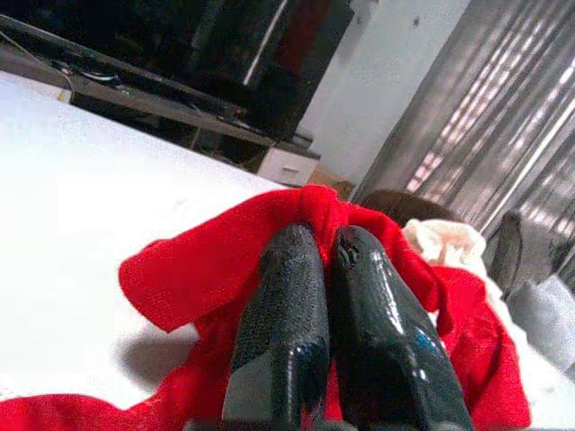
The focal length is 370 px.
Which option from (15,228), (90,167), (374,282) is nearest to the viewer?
(374,282)

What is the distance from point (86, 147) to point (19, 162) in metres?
0.111

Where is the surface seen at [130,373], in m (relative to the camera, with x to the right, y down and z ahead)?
(-0.083, 0.082, 0.190)

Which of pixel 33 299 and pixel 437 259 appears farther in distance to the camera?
pixel 437 259

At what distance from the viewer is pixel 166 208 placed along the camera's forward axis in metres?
0.390

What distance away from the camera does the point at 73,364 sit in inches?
7.09

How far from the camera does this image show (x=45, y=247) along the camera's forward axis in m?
0.247

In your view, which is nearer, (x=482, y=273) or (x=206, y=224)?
(x=206, y=224)

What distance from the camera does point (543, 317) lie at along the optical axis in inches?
34.88

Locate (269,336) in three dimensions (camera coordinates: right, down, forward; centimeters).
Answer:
(-0.3, 2.0, 6.0)

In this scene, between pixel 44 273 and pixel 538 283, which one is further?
pixel 538 283

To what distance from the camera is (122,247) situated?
288mm

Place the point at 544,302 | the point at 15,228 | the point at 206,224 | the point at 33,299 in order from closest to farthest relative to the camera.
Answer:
the point at 206,224 < the point at 33,299 < the point at 15,228 < the point at 544,302

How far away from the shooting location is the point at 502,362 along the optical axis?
0.233 metres

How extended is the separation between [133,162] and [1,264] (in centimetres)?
27.2

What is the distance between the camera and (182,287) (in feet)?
0.435

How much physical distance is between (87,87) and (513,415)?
1278 mm

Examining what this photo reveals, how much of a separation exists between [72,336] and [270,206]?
15.4 centimetres

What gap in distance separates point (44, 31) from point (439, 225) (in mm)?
1263

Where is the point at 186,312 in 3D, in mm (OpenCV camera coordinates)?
(-39, 36, 137)

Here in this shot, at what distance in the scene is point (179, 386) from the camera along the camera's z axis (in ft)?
0.572

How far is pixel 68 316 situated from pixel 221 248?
0.452ft

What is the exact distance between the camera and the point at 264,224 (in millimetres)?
112
